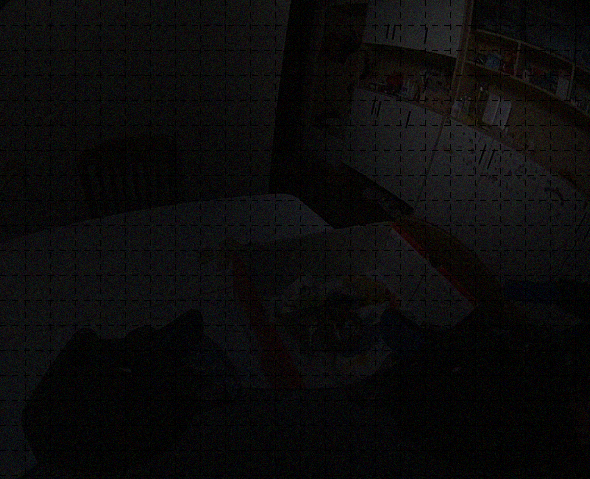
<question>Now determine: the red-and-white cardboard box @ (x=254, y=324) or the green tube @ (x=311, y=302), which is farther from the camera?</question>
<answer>green tube</answer>
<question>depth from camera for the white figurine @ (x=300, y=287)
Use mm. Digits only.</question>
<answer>406</answer>
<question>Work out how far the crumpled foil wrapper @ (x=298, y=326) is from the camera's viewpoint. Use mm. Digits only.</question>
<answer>350</answer>
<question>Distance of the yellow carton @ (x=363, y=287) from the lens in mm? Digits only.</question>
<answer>397</answer>
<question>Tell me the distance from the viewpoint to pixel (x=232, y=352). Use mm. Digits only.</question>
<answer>344</answer>
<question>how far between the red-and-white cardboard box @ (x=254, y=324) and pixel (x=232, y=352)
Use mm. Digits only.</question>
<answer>67</answer>
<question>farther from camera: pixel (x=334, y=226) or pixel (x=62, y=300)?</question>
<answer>pixel (x=334, y=226)</answer>
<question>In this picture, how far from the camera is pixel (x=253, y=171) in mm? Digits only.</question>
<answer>1426</answer>
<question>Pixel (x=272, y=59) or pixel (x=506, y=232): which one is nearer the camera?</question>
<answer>pixel (x=272, y=59)</answer>
